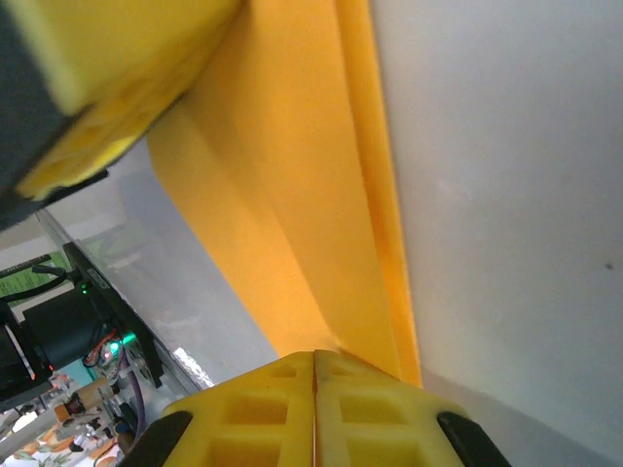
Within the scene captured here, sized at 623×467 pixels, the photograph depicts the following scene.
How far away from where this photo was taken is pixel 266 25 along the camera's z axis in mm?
71

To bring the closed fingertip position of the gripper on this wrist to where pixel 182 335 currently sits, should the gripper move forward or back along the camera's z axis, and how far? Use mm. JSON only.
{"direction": "forward", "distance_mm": 132}

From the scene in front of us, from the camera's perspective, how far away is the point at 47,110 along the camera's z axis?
2.29 inches

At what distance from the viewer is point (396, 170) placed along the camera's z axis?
0.065m

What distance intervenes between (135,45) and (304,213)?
1.78 inches

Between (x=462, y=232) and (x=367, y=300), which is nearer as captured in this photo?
(x=462, y=232)

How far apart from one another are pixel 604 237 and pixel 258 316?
0.331ft

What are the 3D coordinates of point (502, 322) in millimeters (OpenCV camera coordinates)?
(32, 15, 64)

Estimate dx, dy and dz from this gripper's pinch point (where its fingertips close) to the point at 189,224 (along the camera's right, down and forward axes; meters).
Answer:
(-0.045, -0.037, 0.045)

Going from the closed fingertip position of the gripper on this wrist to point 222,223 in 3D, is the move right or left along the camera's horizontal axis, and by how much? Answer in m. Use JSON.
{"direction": "left", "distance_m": 0.028}

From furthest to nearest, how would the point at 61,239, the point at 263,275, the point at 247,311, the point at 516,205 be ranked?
the point at 61,239, the point at 247,311, the point at 263,275, the point at 516,205

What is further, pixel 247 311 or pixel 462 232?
pixel 247 311

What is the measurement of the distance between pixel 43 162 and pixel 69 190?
36mm

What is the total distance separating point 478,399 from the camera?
7.5 centimetres

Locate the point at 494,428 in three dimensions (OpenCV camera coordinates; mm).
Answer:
(36, 39, 75)

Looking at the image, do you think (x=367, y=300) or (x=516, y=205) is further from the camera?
(x=367, y=300)

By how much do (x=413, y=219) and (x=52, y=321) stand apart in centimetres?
36.5

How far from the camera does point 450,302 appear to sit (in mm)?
70

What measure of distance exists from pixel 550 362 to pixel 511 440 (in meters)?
0.023

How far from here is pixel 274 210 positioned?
0.095 metres

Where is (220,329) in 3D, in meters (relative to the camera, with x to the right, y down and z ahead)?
(-0.040, 0.043, 0.172)

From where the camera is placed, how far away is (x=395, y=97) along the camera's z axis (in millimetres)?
60

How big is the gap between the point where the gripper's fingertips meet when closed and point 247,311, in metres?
0.053

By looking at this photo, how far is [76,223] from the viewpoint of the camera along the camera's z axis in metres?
0.351

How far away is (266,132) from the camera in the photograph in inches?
3.34

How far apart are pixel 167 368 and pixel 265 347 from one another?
0.698 ft

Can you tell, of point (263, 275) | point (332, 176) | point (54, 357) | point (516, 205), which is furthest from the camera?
point (54, 357)
